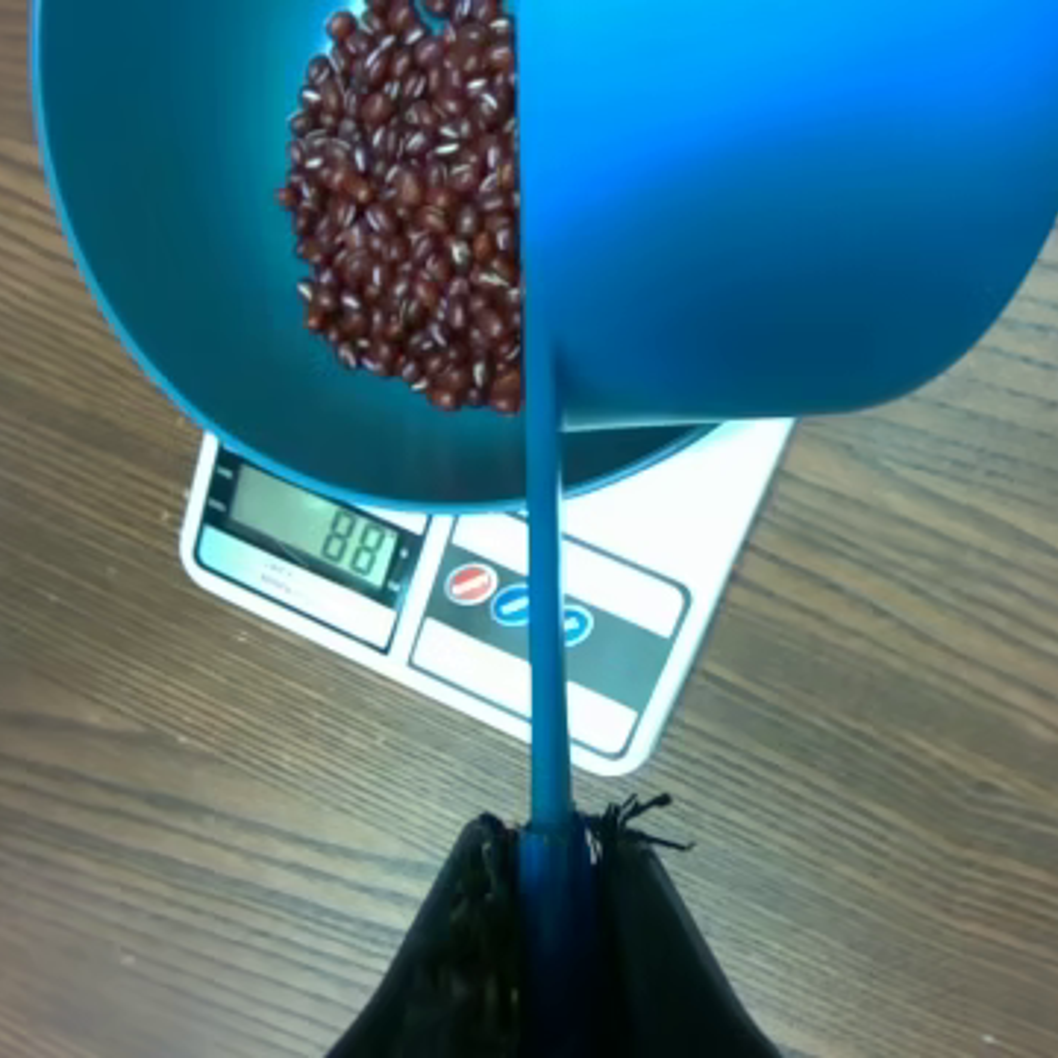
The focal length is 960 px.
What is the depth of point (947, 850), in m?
0.264
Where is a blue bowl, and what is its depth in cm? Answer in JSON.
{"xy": [163, 74], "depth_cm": 20.7}
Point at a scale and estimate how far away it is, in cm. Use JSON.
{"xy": [392, 586], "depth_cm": 27.0}
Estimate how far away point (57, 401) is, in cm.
30.6
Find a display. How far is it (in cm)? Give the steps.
Position in the image: (280, 512)
Endpoints: (236, 492), (392, 561)
Apparent size = sqrt((392 - 236)^2 + (561 - 492)^2) = 171 px
Physical size: about 5.1 cm
Depth = focal length * physical size / apparent size = 960 * 5.1 / 171 = 28.6 cm
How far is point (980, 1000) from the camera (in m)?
0.266
